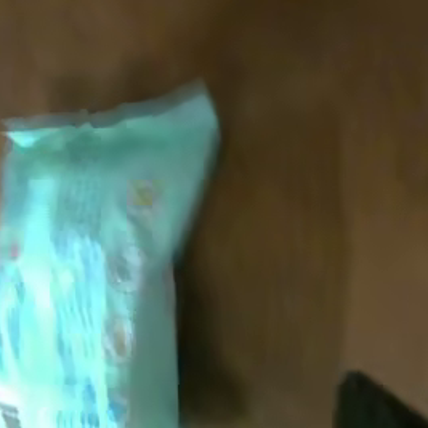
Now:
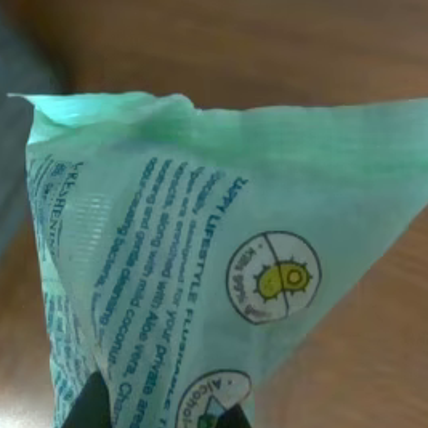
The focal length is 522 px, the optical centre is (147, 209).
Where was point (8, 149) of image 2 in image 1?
out of view
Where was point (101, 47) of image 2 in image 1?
out of view
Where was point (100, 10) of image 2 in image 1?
out of view
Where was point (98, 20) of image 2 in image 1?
out of view
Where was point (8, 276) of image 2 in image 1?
out of view
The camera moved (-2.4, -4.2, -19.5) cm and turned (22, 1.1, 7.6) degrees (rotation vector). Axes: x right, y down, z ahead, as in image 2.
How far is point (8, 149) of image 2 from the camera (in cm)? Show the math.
Match in image 1: out of view, so can't triangulate
Depth by eye: about 46.2 cm
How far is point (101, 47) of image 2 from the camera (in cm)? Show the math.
Match in image 1: out of view, so can't triangulate
Depth by eye: about 52.0 cm
